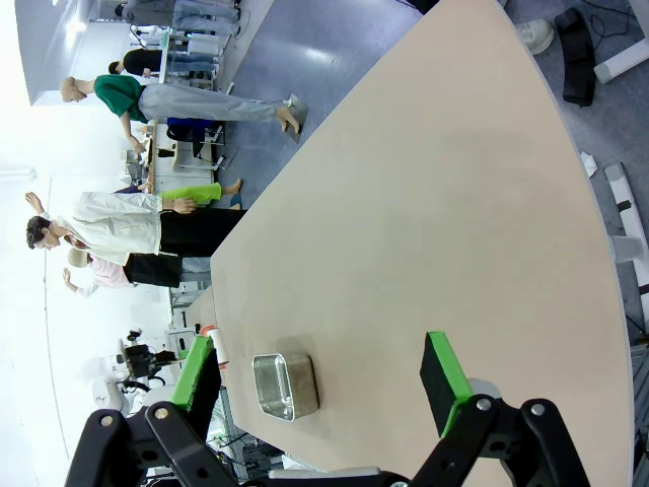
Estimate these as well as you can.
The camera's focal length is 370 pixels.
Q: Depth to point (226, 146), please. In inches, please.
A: Depth: 168.6 in.
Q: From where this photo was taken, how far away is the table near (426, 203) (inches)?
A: It's 15.9 in away.
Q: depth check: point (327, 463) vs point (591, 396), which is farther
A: It would be point (327, 463).
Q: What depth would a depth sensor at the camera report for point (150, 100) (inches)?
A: Looks like 85.5 in.
